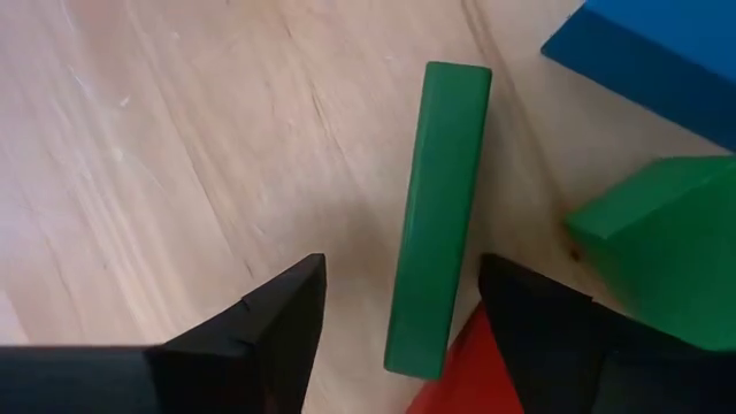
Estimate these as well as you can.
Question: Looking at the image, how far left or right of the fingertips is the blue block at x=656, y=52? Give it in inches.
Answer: 1.6 in right.

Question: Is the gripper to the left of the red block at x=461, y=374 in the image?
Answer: Yes.

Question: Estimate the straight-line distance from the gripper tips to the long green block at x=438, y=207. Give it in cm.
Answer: Around 3.3 cm.

